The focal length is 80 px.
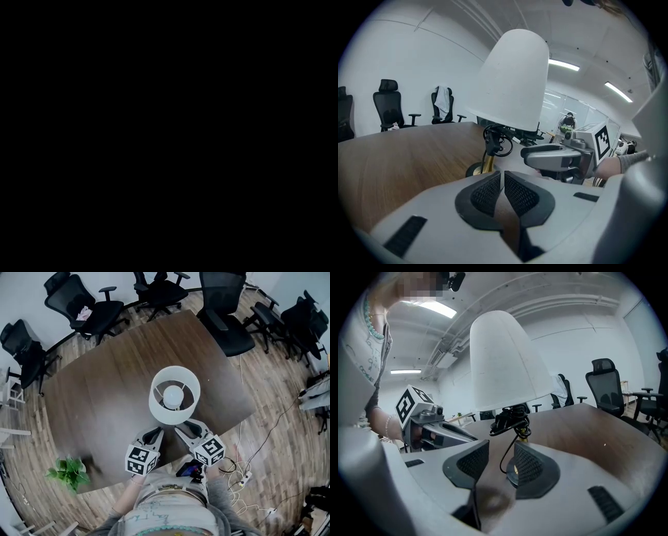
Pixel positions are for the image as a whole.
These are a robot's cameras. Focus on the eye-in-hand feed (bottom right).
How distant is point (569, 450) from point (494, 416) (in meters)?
2.042

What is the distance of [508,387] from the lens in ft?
0.292

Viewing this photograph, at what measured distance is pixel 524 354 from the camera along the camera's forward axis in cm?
9.1

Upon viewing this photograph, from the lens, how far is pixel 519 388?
0.285 ft

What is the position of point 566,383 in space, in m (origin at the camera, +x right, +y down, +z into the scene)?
(1.293, -0.418, 1.326)

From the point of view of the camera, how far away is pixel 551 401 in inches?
60.11

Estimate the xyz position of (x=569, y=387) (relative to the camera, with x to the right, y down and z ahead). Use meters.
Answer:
(1.378, -0.336, 1.315)

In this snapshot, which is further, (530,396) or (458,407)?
(458,407)

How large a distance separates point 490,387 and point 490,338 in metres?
0.071

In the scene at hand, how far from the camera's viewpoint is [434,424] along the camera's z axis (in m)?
0.120

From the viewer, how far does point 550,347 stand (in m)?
1.364

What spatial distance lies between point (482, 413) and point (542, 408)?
1627 millimetres

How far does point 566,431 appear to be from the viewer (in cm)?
28.2

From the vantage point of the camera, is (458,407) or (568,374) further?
(458,407)

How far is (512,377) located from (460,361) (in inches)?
132.68

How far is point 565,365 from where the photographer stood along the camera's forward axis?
4.298 ft

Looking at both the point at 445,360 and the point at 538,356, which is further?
the point at 445,360

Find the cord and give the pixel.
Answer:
(511,418)
